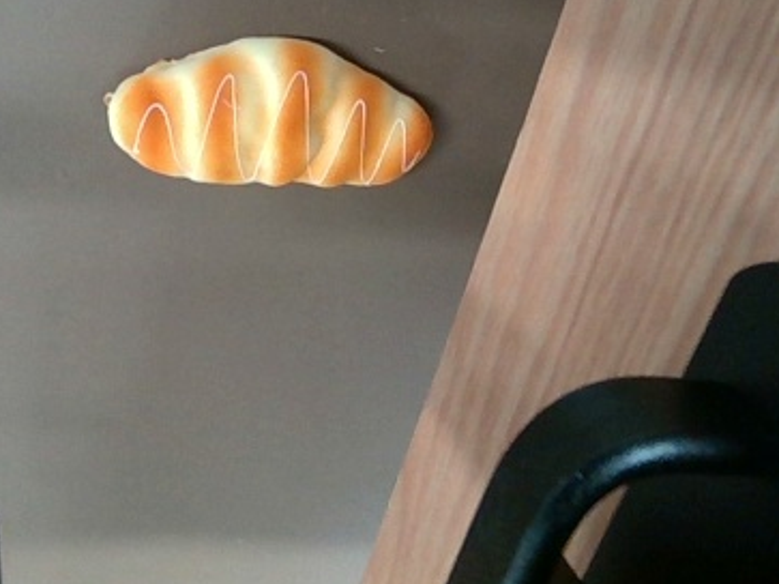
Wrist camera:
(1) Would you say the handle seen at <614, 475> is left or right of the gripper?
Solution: Pretty sure it's right.
